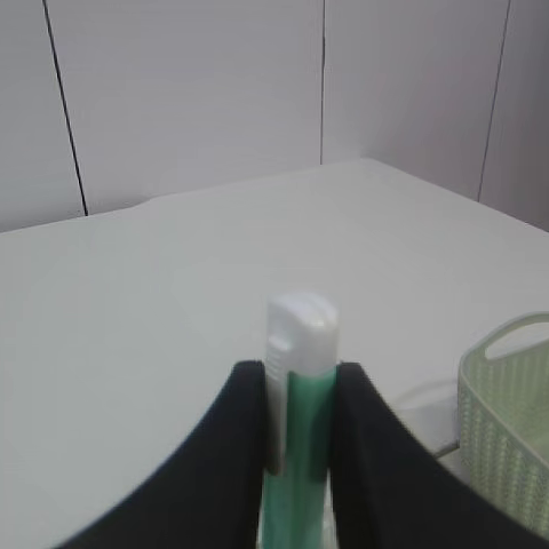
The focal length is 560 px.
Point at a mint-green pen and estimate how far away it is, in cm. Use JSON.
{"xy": [301, 360], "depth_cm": 10.0}
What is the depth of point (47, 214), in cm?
80.1
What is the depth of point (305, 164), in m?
0.981
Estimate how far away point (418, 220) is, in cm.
77.7
